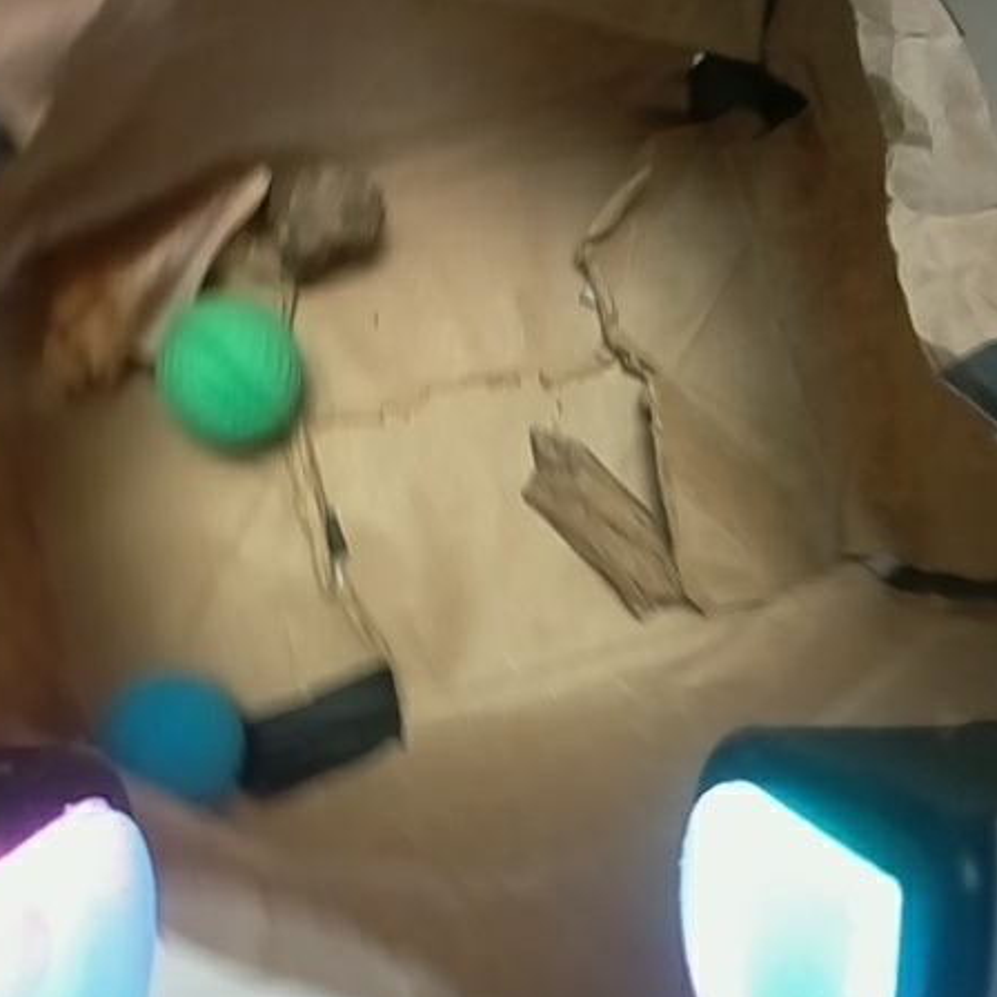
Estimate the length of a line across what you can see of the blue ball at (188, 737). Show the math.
True size: about 3.9 cm
Edge pixels: (105, 710), (243, 756)
Apparent size = sqrt((243 - 105)^2 + (756 - 710)^2) = 145 px
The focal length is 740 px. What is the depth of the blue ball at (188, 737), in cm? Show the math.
Depth = focal length * true size / apparent size = 740 * 3.9 / 145 = 19.9 cm
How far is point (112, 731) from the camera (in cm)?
18.9
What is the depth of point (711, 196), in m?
0.224
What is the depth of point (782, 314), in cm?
22.3
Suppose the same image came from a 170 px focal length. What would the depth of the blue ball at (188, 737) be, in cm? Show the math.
Depth = focal length * true size / apparent size = 170 * 3.9 / 145 = 4.6 cm
